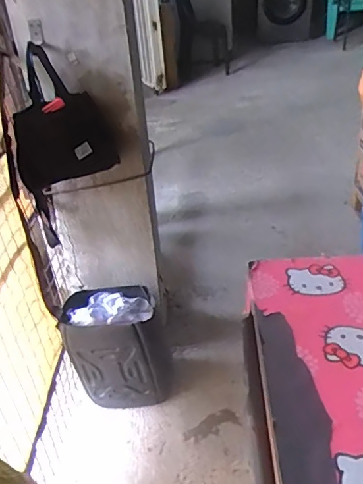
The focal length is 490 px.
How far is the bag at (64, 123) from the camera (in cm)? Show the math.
Opposite edges: (32, 42), (32, 192)
Real size ≈ 39.0 cm
Size in pixels = 192 − 42 = 150 px
Depth = focal length × real size / size in pixels = 490 × 39.0 / 150 = 127.4 cm
